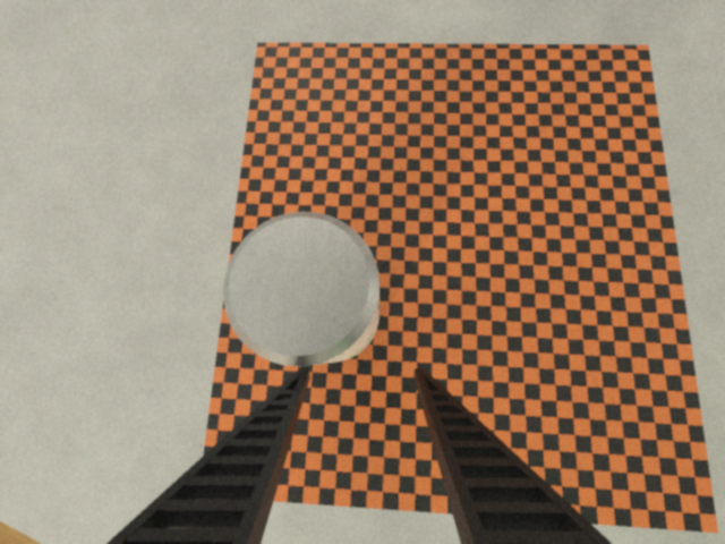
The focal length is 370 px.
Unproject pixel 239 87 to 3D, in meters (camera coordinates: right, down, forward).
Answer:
(-0.105, -0.158, 0.317)

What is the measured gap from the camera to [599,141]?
29.2cm

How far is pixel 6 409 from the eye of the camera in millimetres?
265

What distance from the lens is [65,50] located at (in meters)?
0.334

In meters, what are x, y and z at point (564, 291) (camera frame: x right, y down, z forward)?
(0.146, 0.014, 0.267)

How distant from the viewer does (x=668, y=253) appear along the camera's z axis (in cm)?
27.0

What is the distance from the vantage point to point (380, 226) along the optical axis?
28.4 cm

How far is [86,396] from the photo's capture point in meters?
0.265

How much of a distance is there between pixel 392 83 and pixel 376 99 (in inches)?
0.79

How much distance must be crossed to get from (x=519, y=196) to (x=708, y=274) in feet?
0.468

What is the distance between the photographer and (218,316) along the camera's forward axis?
0.899 ft

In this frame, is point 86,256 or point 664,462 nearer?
point 664,462

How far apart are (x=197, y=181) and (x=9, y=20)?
25.6cm

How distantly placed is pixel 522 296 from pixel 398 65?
0.217 metres

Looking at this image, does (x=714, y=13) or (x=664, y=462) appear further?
(x=714, y=13)

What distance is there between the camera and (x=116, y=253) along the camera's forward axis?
288mm

